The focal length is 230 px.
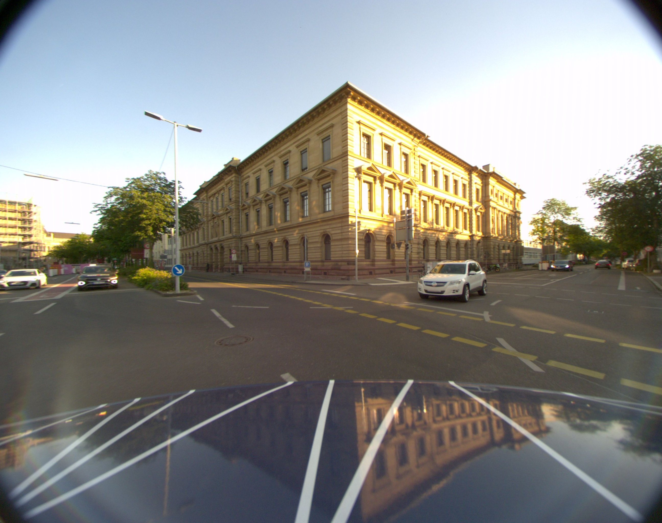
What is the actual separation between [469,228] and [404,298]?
1293 inches

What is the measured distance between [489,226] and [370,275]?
1188 inches

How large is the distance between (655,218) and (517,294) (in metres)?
29.9

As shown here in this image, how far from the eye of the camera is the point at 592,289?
1312 centimetres

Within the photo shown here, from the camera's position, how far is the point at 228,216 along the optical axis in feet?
122

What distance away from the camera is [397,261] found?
2426 centimetres

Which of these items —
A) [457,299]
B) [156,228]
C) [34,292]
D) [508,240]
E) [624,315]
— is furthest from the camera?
[508,240]

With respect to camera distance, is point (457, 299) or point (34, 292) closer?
point (457, 299)

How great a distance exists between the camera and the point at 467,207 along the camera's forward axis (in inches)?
1417

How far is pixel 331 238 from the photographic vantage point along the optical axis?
20.4 meters

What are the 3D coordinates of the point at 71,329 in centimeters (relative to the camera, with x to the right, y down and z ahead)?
(-686, 173, 611)

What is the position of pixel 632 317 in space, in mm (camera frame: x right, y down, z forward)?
(8995, 1588, 6962)

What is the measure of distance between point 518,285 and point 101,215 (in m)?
36.2

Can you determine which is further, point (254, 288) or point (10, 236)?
point (10, 236)

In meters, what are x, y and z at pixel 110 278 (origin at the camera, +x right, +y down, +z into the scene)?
(-14.18, 0.90, 14.84)

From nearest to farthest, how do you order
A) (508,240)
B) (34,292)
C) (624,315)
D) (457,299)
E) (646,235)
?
(624,315)
(457,299)
(34,292)
(646,235)
(508,240)

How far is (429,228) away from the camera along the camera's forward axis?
93.8 feet

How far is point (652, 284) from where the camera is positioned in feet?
51.8

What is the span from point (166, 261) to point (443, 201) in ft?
260

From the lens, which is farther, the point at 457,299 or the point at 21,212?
the point at 21,212

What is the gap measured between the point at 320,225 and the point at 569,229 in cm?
5287

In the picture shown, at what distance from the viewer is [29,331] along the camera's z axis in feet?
20.0

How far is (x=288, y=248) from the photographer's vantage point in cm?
2812
